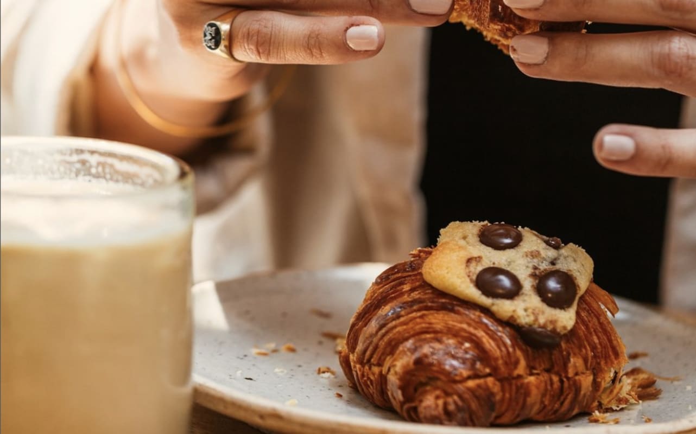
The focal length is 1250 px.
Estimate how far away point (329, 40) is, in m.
0.440
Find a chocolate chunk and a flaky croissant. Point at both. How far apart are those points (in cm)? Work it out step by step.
Chocolate chunk: at (498, 283), depth: about 40.1 cm
Flaky croissant: at (479, 357), depth: about 39.2 cm
Offset across the image: about 2.4 cm
Depth offset = 40.1 - 39.2 = 0.9 cm
Distance = sqrt(offset across the image^2 + depth offset^2) = sqrt(2.4^2 + 0.9^2) = 2.6 cm
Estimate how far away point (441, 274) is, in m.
0.409
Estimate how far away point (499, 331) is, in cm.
39.8
